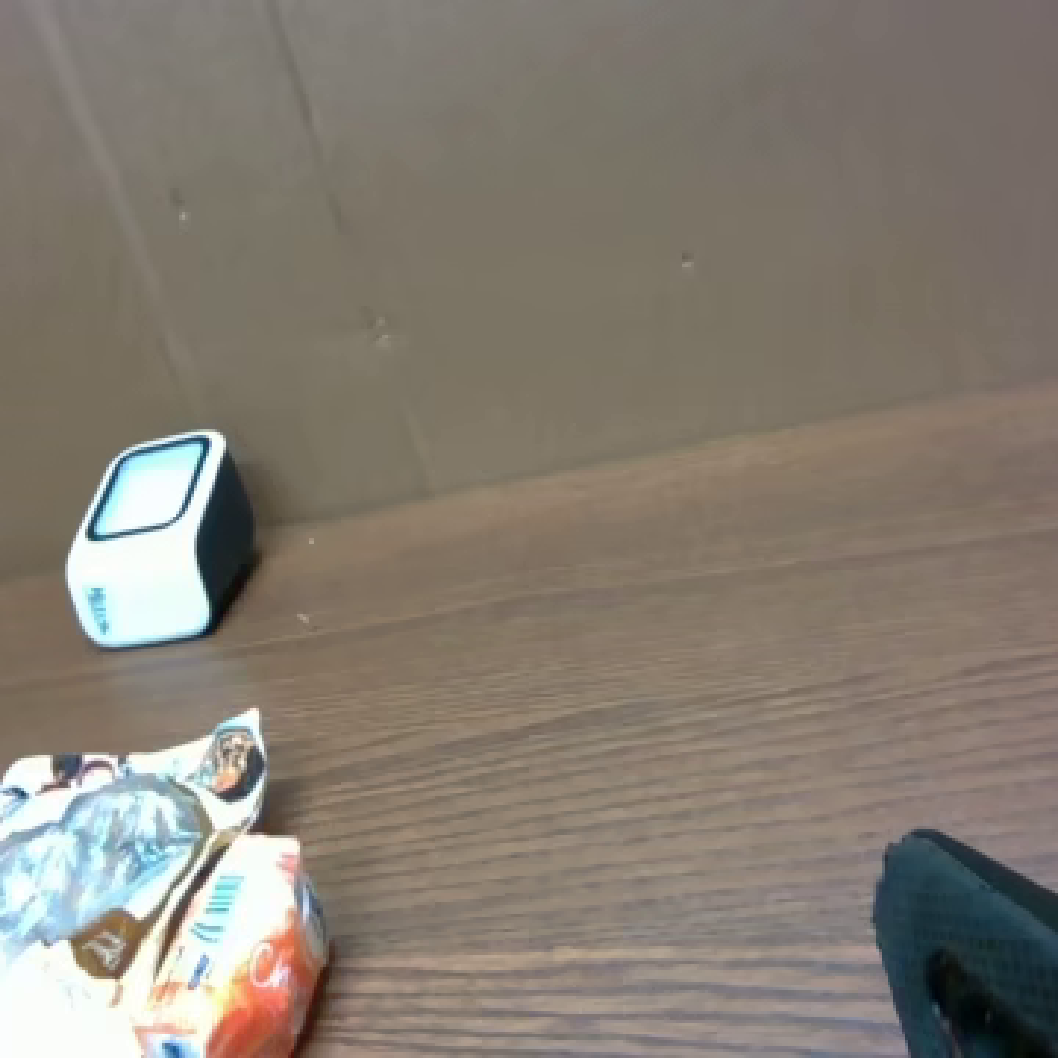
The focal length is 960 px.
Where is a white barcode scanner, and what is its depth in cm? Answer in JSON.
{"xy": [157, 568], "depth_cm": 55.5}
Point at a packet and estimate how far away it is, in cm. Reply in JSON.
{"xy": [248, 950], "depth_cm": 28.3}
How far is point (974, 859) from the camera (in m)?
0.084
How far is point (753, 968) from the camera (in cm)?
27.9
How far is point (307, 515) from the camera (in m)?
0.695
